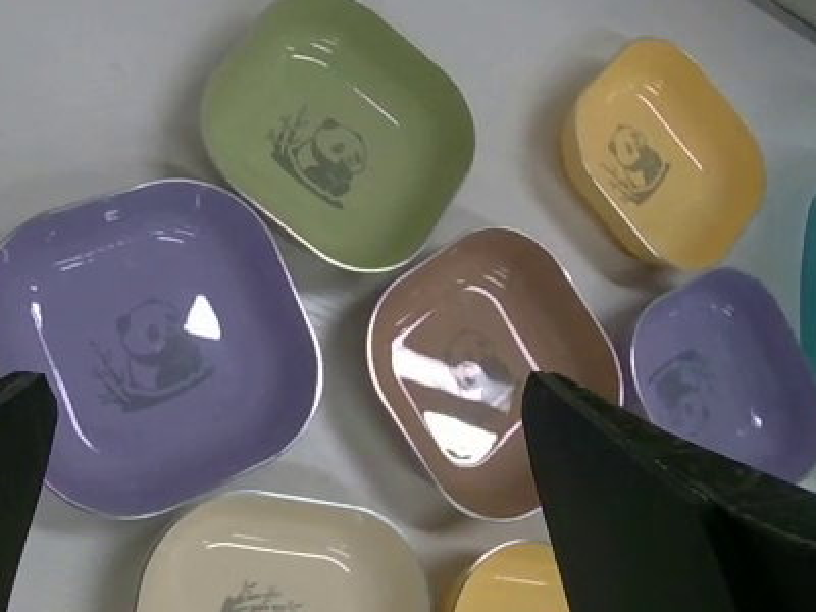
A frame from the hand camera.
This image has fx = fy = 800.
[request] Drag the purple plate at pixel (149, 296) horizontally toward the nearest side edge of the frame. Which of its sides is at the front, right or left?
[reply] left
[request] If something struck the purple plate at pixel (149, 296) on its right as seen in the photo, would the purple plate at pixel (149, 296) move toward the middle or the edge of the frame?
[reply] the edge
